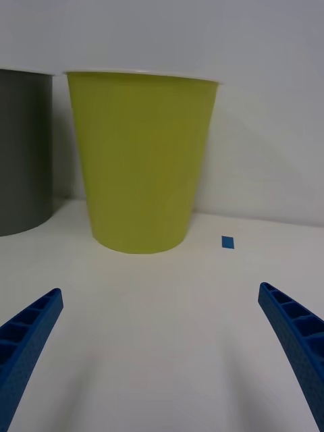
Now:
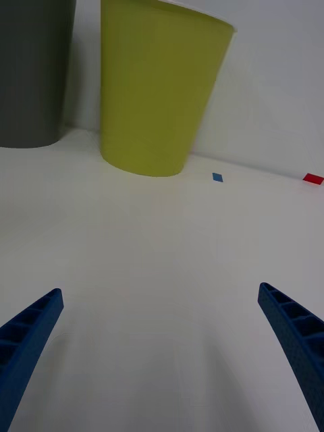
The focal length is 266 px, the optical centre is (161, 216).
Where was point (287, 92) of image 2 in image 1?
[297, 133]
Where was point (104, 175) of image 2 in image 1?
[90, 259]
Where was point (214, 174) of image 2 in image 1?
[223, 238]
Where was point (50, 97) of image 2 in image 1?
[33, 180]
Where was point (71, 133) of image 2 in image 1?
[67, 206]
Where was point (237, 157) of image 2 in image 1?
[251, 209]
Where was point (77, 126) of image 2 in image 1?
[74, 197]
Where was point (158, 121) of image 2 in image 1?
[143, 195]
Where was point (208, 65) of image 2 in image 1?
[190, 127]
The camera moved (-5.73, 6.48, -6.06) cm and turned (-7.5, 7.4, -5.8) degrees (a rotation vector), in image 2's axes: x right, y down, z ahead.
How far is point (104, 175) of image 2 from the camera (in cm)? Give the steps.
Same point in image 1: (90, 259)
Lens distortion: small
With the camera's turn undone = (90, 259) rotated by (7.5, -7.4, 5.8) degrees = (50, 216)
Disparity in x = 50 − 104 = -54 px
Pixels from centre = 50 − 161 = -111 px
Depth = (focal length × move right − pixels from centre × move ahead) / disparity = (266 × (-5.73) − (-111) × (-6.06)) / (-54) = (-1524.18 − 672.66) / (-54) = -2196.84 / (-54) = 40.7 cm
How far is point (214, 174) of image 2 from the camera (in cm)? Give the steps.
Same point in image 1: (223, 238)
Lens distortion: small
With the camera's turn undone = (223, 238) rotated by (7.5, -7.4, 5.8) degrees = (187, 207)
Disparity in y = 207 − 174 = 33 px
Pixels from centre = 207 − 216 = -9 px
Depth = (focal length × move down − pixels from centre × move ahead) / disparity = (266 × 6.48 − (-9) × (-6.06)) / 33 = (1723.68 − 54.54) / 33 = 1669.14 / 33 = 50.6 cm
